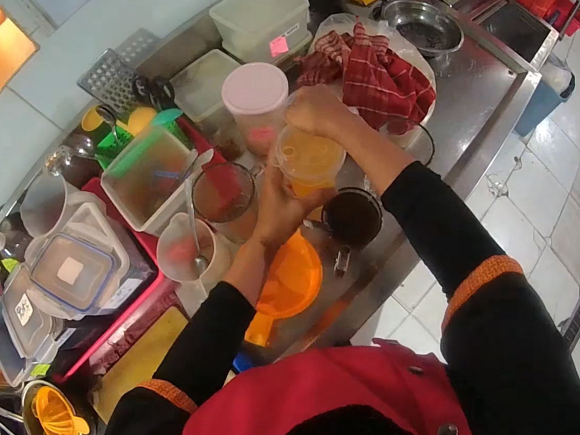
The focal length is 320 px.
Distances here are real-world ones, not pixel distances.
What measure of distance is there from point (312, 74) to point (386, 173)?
0.293m

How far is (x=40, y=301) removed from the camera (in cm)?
34.5

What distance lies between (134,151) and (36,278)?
0.264 meters

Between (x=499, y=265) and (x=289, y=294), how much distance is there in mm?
338

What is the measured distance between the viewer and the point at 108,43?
46.4 centimetres

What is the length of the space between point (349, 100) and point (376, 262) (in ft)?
0.921

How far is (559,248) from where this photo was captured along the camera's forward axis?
1280 mm

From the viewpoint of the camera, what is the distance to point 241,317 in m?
0.370

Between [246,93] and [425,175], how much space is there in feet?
0.923

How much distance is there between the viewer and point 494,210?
1380 millimetres

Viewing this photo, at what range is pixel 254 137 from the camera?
1.833 feet

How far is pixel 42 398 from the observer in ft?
1.405

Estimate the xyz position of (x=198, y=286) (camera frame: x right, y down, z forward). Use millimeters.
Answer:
(-129, 97, 435)

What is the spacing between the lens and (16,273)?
375mm

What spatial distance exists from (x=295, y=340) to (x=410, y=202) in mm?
300

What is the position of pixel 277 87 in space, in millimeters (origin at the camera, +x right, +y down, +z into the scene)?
(-17, -195, 452)

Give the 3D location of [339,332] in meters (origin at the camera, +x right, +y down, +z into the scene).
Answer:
(0.079, 0.182, 0.481)

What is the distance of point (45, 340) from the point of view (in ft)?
1.099
